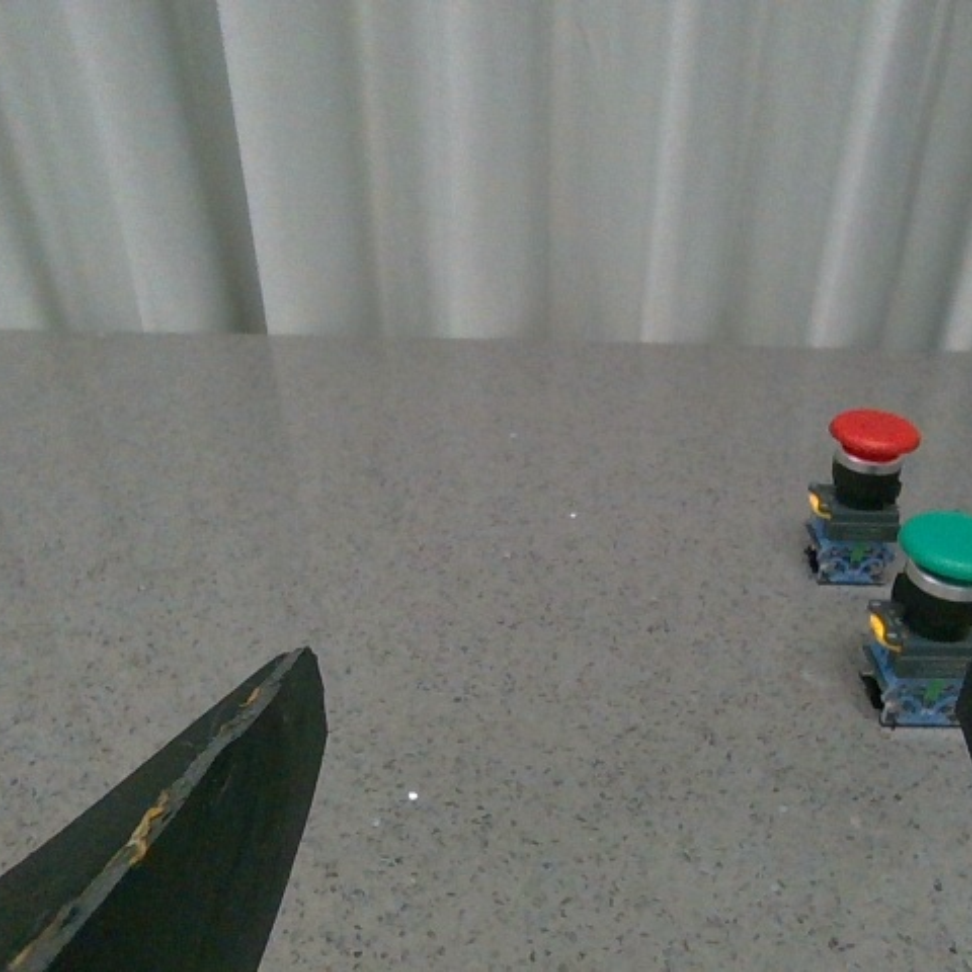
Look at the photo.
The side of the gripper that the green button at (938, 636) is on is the right.
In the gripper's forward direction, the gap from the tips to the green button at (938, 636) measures 140 mm.
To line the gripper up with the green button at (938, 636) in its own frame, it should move 124 mm right and 116 mm down.
